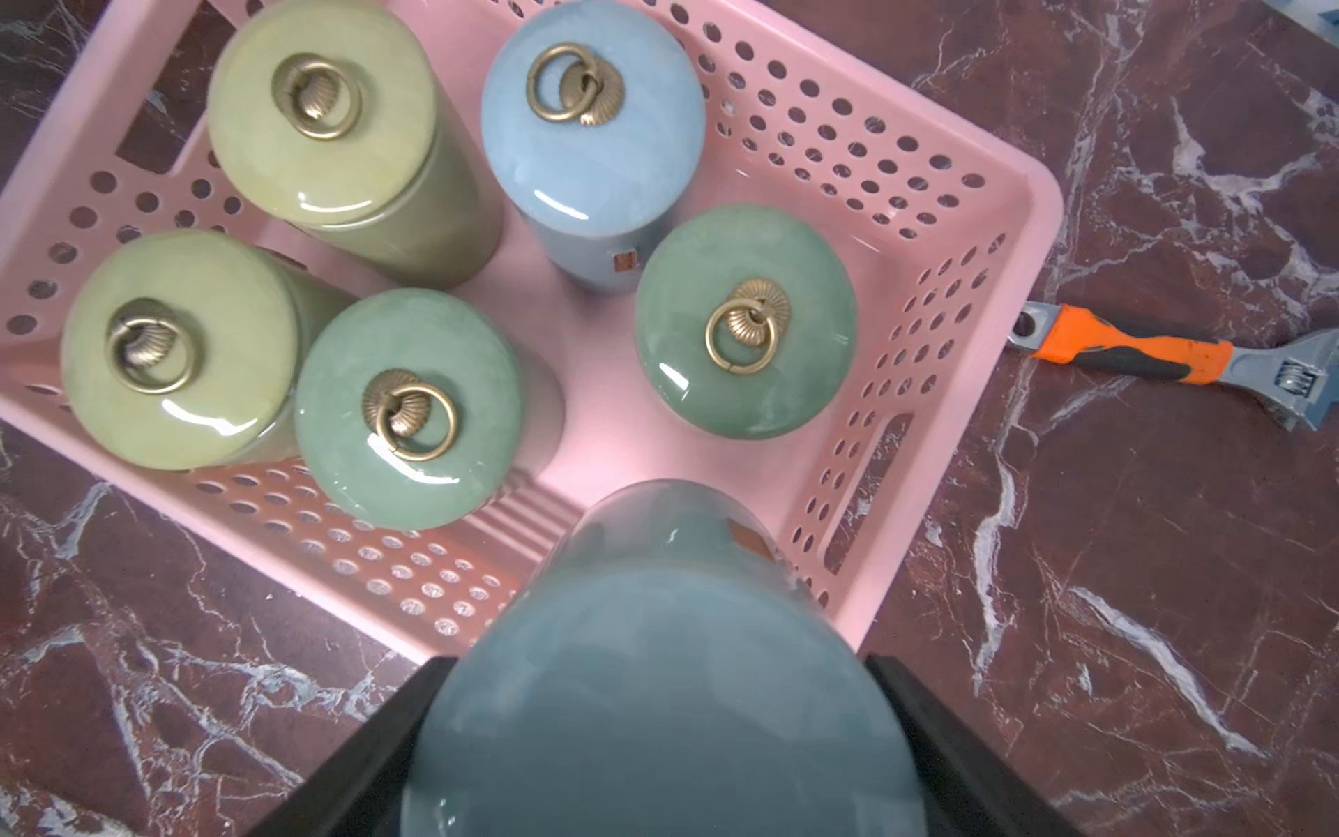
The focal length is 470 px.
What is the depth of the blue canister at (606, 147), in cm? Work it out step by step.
Actual span ≈ 7.7 cm
Opposite edges: (483, 93), (688, 183)
Apparent span = sqrt((688 - 483)^2 + (183 - 93)^2) = 224 px
Distance = focal length * actual span / apparent span = 470 * 7.7 / 224 = 16.2 cm
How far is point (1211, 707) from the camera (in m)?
0.251
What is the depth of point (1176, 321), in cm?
25.8
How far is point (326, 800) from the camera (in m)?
0.061
